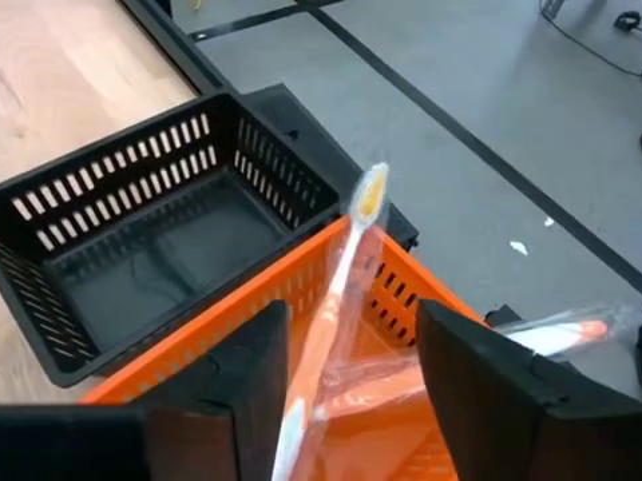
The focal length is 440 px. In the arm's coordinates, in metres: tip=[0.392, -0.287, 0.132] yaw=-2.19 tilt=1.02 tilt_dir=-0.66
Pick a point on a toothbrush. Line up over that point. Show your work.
Toothbrush: pixel (368, 198)
Going straight down, the gripper lands at: (318, 417)
Offset right in the picture ~ 0.019 m
Offset up in the picture ~ 0.085 m
Picture right, in the arm's axes = (cos(yaw), sin(yaw)) = (cos(-2.19), sin(-2.19)) = (-0.580, -0.814)
Picture up, in the arm's axes = (-sin(yaw), cos(yaw)) = (0.814, -0.580)
Move = offset right * picture right + offset up * picture up = 0.019 * (-0.580, -0.814) + 0.085 * (0.814, -0.580) = (0.058, -0.065) m
Goal = tip + move = (0.392, -0.287) + (0.058, -0.065) = (0.450, -0.352) m
Distance to move = sqrt(0.058**2 + (-0.065)**2) = 0.087 m
Lined up already (within 0.02 m)? 0.087 >= 0.02, so no
